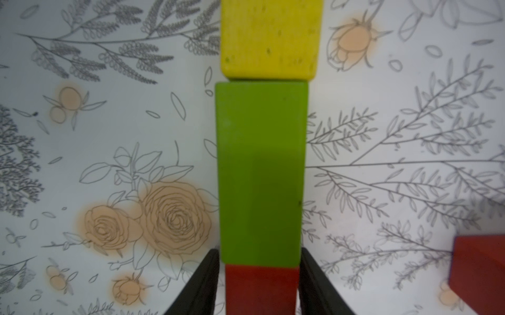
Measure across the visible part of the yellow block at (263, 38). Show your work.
True size: about 2.9 cm
Edges: (220, 38), (320, 40)
Size in the image = sqrt((320 - 220)^2 + (40 - 38)^2) = 100 px
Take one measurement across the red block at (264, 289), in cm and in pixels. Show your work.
True size: about 3.0 cm
Edges: (225, 289), (296, 289)
Size in the image = 296 - 225 = 71 px
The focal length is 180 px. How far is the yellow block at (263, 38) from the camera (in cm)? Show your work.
Distance = focal length * true size / size in the image = 180 * 2.9 / 100 = 5.2 cm
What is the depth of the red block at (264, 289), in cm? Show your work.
Distance = focal length * true size / size in the image = 180 * 3.0 / 71 = 7.6 cm
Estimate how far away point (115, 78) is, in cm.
8.6
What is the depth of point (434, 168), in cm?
8.4
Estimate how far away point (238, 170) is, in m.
0.060
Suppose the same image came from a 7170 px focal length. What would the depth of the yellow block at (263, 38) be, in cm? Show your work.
Distance = focal length * true size / size in the image = 7170 * 2.9 / 100 = 207.9 cm
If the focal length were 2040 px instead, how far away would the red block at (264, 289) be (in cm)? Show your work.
Distance = focal length * true size / size in the image = 2040 * 3.0 / 71 = 86.2 cm
